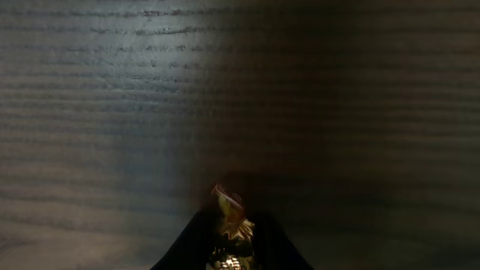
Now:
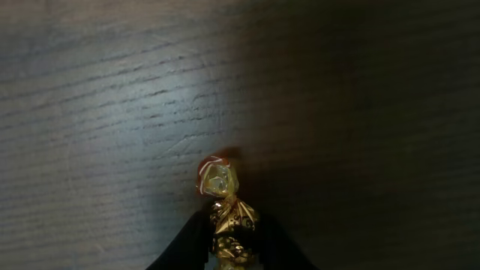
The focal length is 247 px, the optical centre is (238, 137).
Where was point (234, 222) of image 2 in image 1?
moved
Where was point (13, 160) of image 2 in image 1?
out of view
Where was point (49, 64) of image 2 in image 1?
out of view
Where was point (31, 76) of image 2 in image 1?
out of view
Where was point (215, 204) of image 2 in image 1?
on the gripper
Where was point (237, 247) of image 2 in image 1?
moved
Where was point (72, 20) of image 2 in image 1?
out of view
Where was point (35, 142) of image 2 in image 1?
out of view
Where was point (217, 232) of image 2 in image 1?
on the gripper
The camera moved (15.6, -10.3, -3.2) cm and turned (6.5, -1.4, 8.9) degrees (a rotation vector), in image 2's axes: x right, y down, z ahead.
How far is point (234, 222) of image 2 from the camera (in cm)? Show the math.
Same point in image 1: it moved, so can't triangulate
Depth by eye: about 8.7 cm
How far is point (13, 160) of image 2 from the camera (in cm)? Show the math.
Same point in image 1: out of view, so can't triangulate
Depth by eye: about 9.3 cm
